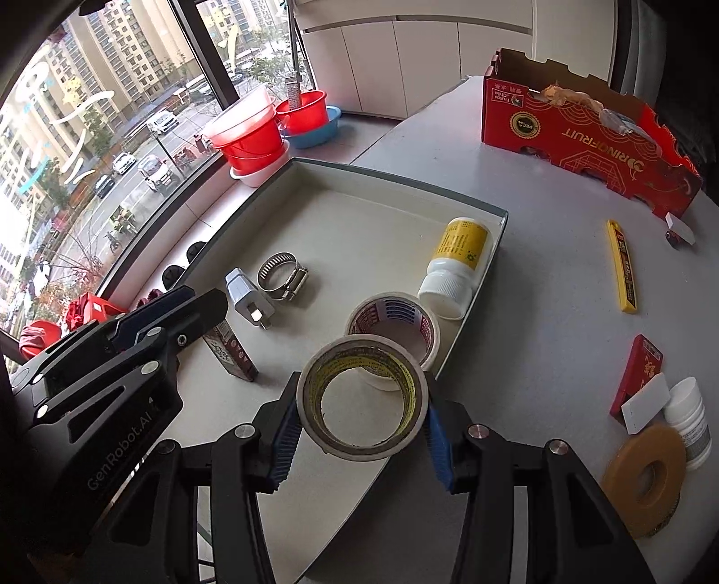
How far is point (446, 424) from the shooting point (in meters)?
0.079

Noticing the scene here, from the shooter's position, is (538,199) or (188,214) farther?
(188,214)

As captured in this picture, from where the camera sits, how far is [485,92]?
201mm

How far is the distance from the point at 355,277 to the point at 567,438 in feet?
0.611

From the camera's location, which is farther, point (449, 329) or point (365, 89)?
point (365, 89)

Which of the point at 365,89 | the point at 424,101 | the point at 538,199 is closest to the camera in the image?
the point at 538,199

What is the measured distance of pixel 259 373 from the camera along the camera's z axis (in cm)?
17.9

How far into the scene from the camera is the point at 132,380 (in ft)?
0.200

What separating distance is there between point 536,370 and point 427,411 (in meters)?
0.106

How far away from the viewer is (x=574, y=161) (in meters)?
0.207

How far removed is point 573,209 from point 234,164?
1328mm

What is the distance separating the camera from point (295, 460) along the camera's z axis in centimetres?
15.0

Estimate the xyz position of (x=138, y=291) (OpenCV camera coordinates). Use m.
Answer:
(-1.162, -0.084, 1.092)

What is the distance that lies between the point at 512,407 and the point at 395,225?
0.161 meters

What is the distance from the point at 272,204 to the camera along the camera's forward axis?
0.245m

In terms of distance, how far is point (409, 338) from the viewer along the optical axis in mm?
173

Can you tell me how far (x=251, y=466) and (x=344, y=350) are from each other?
5.4cm

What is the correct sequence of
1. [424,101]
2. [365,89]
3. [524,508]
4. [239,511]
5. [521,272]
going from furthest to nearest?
1. [365,89]
2. [424,101]
3. [521,272]
4. [524,508]
5. [239,511]

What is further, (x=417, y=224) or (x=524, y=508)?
(x=417, y=224)

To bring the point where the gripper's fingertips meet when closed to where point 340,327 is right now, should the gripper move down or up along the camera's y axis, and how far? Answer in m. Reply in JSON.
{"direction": "up", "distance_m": 0.023}

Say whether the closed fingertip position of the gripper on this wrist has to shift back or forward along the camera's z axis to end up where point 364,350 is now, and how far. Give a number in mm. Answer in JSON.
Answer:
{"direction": "back", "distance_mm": 23}

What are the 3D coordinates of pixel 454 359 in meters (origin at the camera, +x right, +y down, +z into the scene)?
(0.058, 0.033, 0.166)

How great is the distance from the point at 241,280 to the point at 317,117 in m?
1.355

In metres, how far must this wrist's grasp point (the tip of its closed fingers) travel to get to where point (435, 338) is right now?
0.043

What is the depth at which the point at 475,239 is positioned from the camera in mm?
157

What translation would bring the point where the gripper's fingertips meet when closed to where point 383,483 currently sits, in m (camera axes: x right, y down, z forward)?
(0.011, 0.067, 0.010)

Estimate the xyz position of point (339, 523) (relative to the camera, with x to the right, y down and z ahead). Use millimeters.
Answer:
(-14, 129, 129)
